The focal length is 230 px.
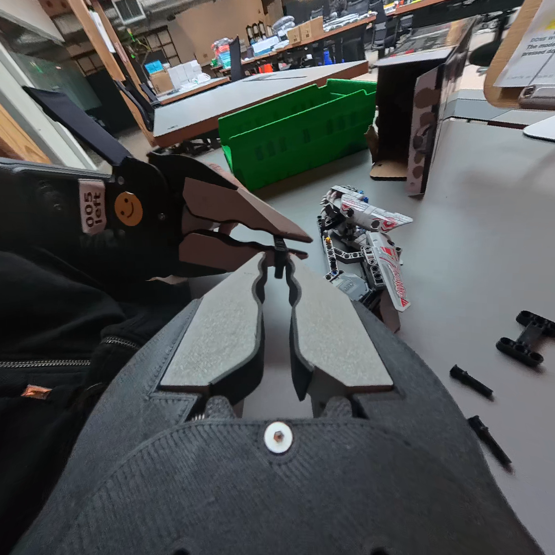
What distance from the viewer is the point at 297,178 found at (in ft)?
1.513

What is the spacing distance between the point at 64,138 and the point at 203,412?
5356mm

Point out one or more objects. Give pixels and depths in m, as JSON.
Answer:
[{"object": "green bin", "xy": [294, 141], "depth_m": 0.420}, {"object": "beam", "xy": [278, 255], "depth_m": 0.151}, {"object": "open cardboard box", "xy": [420, 120], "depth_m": 0.270}]

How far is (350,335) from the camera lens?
0.080 meters

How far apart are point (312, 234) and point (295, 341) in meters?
0.263

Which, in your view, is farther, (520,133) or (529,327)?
(520,133)

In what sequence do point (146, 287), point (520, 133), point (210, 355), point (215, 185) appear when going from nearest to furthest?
point (210, 355), point (215, 185), point (146, 287), point (520, 133)

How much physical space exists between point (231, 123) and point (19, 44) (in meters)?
6.341

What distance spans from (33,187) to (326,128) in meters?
0.433

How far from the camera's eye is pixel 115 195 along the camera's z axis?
18.1 centimetres

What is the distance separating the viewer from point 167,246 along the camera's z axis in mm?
187

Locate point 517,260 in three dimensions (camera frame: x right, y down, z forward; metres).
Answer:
(0.225, -0.016, 0.219)

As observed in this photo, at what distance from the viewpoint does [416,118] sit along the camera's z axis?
270 mm

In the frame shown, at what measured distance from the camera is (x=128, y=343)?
0.230 metres

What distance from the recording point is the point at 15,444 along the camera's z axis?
165 mm

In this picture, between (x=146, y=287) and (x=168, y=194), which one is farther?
(x=146, y=287)

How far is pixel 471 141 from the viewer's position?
0.396 metres

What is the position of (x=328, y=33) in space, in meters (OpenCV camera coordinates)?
(0.525, -2.519, 2.409)
